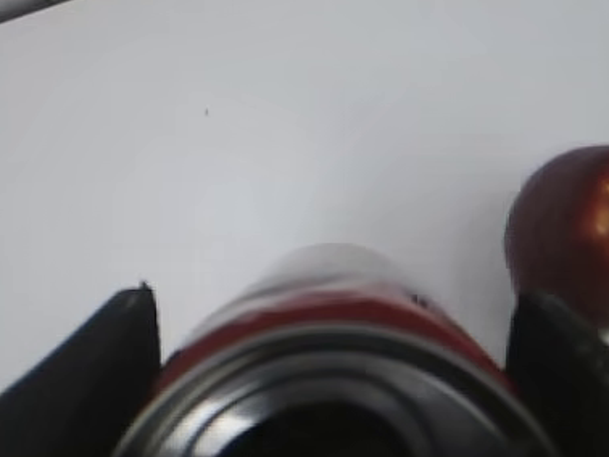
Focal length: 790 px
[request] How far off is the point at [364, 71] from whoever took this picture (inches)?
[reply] Approximately 14.2 in.
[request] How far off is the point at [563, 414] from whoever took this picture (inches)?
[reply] Approximately 3.9 in.
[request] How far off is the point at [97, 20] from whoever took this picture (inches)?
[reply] Approximately 14.6 in.
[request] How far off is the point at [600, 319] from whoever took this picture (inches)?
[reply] Approximately 11.5 in.
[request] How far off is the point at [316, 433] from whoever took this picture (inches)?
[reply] Approximately 3.6 in.
